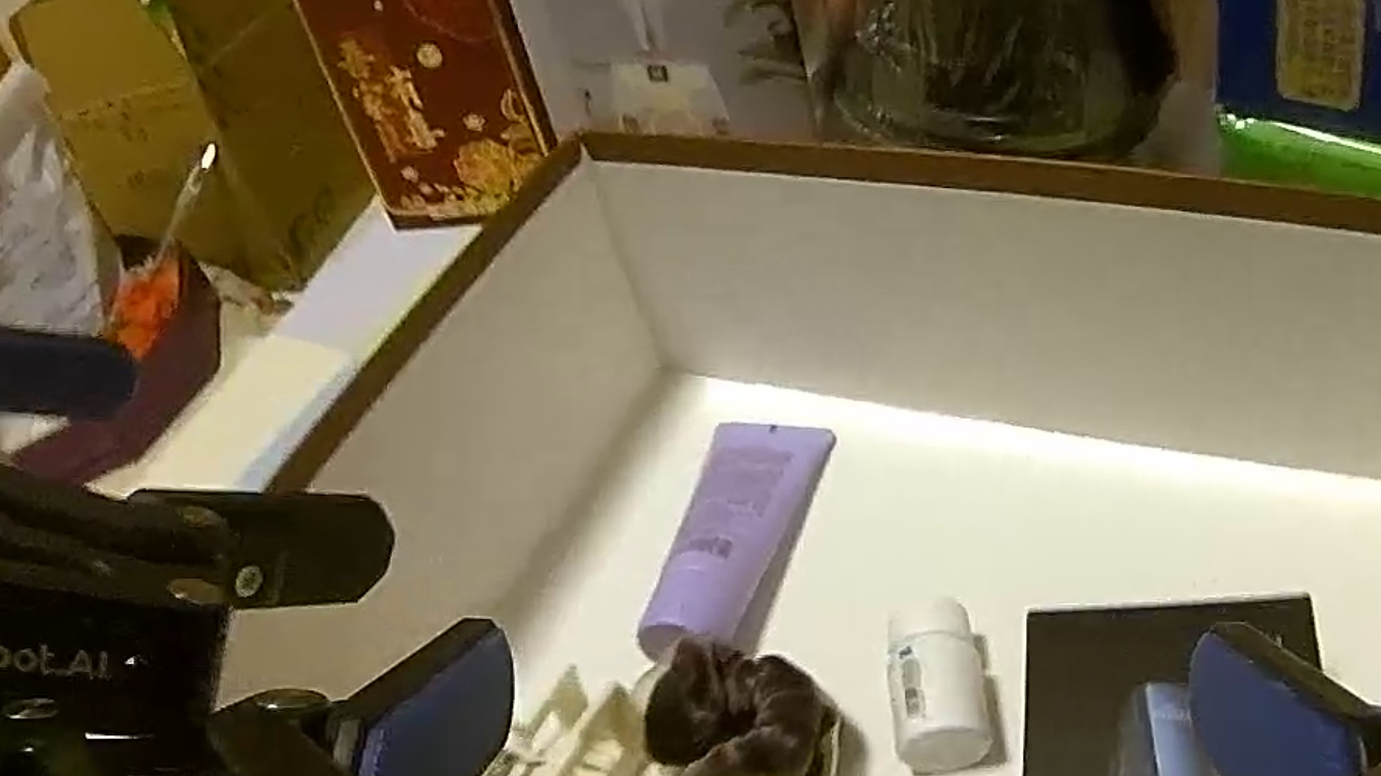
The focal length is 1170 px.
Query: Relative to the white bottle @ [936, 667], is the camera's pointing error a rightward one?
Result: no
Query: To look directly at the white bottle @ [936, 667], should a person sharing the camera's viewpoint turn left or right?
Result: right
